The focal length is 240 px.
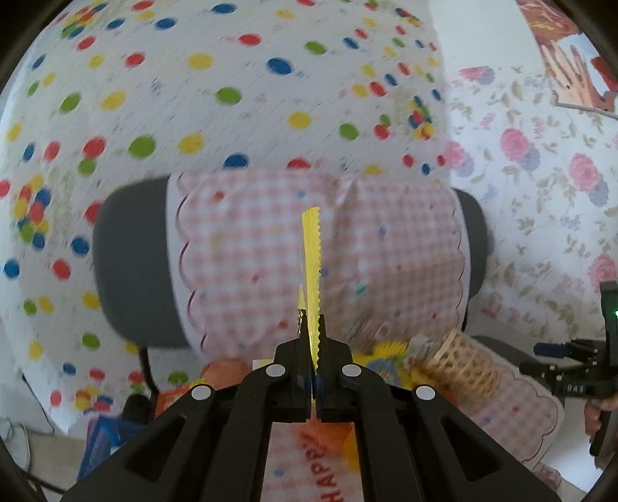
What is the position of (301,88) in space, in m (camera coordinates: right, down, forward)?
(-0.019, -0.366, 0.399)

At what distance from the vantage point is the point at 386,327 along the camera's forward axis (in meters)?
0.431

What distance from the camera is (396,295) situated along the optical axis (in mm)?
416

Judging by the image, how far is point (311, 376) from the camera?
0.078 meters

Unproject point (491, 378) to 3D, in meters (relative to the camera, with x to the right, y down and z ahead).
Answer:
(0.276, 0.175, 0.255)

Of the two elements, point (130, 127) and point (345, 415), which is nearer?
point (345, 415)

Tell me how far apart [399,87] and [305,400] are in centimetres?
74.5

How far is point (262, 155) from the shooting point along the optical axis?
41.1 centimetres

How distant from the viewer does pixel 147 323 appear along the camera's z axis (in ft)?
0.986

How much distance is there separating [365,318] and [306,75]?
20.10 inches

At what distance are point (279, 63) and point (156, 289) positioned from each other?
48.4 cm

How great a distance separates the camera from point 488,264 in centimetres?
62.7

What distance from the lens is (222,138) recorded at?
36.8cm

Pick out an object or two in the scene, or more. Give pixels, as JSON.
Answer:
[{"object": "yellow snack wrapper", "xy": [312, 263]}]

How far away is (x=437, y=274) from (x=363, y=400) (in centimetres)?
45.2

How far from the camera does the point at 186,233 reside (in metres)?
0.311

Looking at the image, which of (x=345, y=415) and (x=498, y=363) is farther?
(x=498, y=363)

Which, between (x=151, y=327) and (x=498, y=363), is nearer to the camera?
(x=151, y=327)
